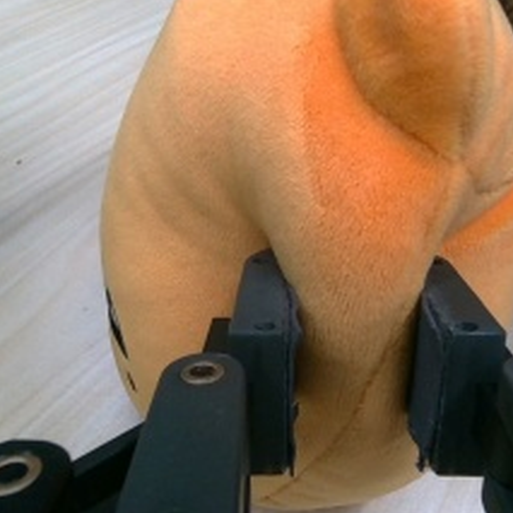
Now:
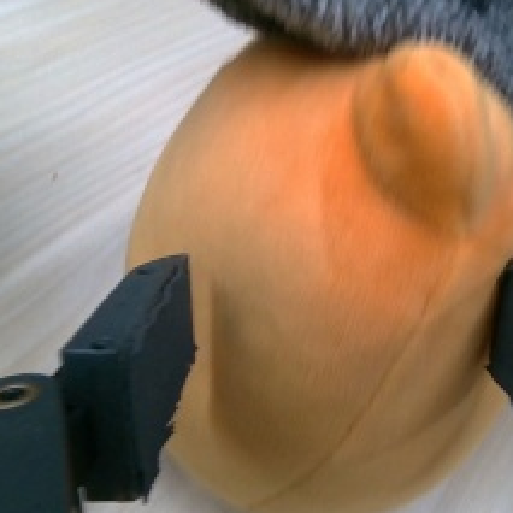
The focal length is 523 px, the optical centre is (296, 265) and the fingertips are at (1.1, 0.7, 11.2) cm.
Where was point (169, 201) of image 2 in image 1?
[142, 149]
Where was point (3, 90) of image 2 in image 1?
out of view
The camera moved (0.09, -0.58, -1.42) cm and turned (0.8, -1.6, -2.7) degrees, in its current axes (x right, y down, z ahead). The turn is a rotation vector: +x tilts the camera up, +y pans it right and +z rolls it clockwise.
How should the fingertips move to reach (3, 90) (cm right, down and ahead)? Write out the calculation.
Match in image 1: out of view, so can't triangulate
Depth by eye: about 29.0 cm
Right of the camera: about -16.4 cm
Down from the camera: about -9.8 cm
Offset = (right, down, depth) - fingertips = (-16.4, -9.8, 29.0) - (1.1, 0.7, 11.2) = (-17.5, -10.5, 17.8) cm
Would the fingertips close on that exact spot? no
